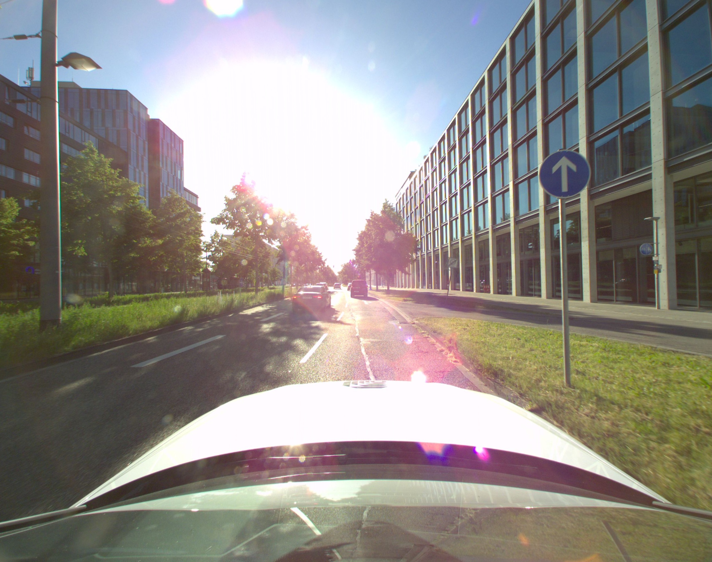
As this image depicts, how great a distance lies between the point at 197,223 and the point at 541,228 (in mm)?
34387

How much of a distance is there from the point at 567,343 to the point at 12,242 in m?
35.0

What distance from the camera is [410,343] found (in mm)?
6591

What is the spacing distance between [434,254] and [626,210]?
101ft

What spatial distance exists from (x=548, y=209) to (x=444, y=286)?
77.4 feet

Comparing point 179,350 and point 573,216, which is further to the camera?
point 573,216

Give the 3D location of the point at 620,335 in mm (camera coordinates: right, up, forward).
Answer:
(6876, -1471, 7069)

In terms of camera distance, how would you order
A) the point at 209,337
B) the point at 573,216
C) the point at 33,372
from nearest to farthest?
the point at 33,372 → the point at 209,337 → the point at 573,216

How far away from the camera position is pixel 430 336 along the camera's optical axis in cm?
760

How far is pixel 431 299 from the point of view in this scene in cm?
2089

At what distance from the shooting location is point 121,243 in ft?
67.9

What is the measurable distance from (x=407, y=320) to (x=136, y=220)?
77.4 feet

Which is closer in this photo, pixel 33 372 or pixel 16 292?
pixel 33 372

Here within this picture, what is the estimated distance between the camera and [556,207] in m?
20.4

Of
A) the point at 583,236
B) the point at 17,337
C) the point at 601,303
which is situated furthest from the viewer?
the point at 583,236

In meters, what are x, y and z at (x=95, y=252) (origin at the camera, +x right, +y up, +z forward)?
(-30.47, 3.03, 30.59)

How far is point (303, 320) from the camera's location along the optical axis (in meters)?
11.0

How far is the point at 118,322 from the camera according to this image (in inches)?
279

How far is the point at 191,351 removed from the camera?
19.5ft

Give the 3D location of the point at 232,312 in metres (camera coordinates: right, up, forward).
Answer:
(-6.46, -1.64, 13.41)

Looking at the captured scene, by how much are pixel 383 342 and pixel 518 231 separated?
2389 centimetres

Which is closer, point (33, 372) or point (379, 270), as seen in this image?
point (33, 372)

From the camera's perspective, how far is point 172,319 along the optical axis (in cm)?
919
